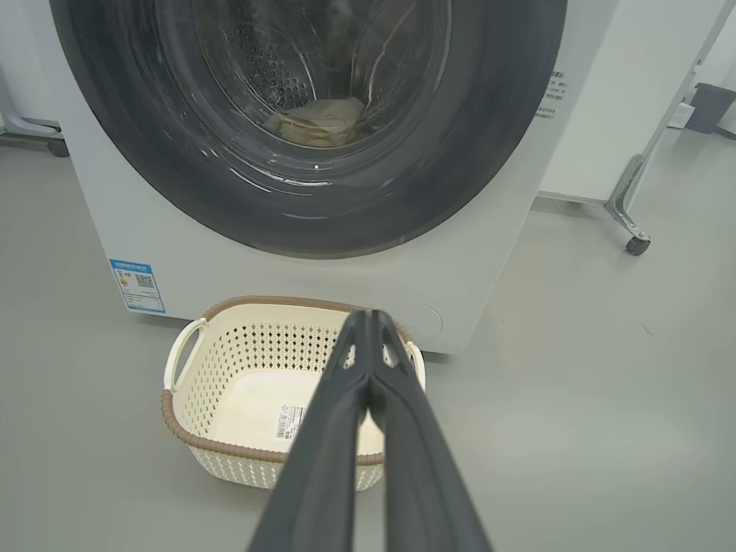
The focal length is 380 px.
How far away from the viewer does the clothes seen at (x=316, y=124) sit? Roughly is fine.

Looks like 56 cm.

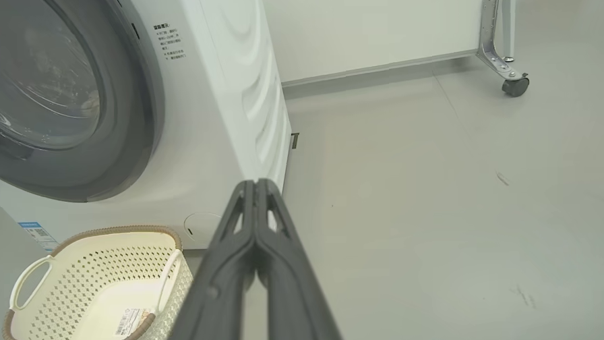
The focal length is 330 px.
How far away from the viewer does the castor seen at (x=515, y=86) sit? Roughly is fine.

Looks like 96 cm.

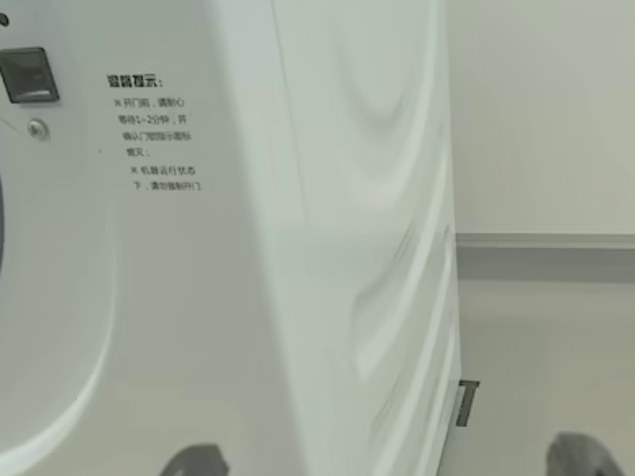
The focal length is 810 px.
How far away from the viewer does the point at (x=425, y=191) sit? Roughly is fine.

Looks like 64 cm.

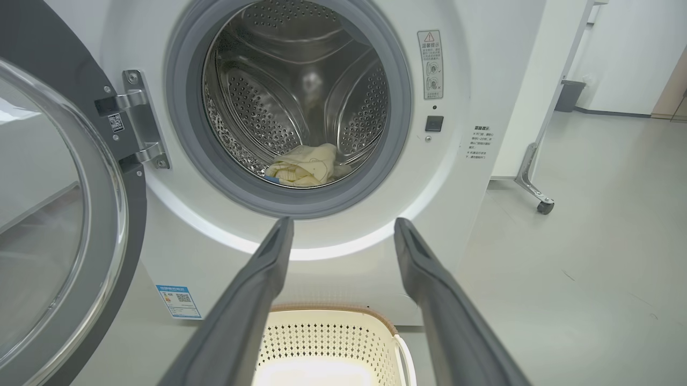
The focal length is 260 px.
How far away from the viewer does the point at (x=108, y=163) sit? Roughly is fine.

Looks like 23 cm.

